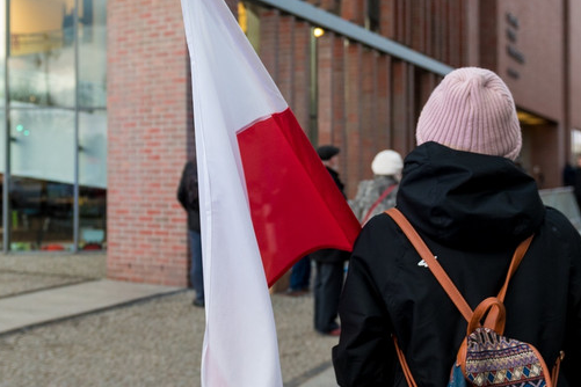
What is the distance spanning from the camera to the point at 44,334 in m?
6.92

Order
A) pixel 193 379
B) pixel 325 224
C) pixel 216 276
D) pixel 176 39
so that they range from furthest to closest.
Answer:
pixel 176 39 → pixel 193 379 → pixel 325 224 → pixel 216 276

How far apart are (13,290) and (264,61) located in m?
4.55

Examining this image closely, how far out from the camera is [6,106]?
12299 millimetres

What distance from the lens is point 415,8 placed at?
1749 cm

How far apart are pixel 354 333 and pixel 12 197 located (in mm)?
11615

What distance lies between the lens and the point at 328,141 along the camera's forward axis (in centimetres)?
1266

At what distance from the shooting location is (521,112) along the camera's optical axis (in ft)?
100.0

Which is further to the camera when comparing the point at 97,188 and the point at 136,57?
the point at 97,188

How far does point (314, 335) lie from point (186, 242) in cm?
270

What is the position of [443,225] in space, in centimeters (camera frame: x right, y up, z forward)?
(36, -7, 179)

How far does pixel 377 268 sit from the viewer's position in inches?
74.6

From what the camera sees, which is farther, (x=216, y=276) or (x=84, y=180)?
(x=84, y=180)

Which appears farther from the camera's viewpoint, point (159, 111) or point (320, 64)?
point (320, 64)

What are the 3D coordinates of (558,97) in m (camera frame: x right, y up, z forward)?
(12.64, 4.55, 35.74)

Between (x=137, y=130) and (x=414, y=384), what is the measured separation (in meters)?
8.14

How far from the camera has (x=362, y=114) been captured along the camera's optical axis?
14291 mm

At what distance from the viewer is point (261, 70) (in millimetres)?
2571

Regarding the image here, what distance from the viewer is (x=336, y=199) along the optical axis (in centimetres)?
266

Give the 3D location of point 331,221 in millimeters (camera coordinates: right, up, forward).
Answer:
(141, -98, 2635)

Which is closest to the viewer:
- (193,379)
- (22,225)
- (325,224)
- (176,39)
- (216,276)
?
(216,276)

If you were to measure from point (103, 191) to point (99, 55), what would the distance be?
2.35 m

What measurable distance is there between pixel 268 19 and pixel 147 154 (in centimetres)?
298
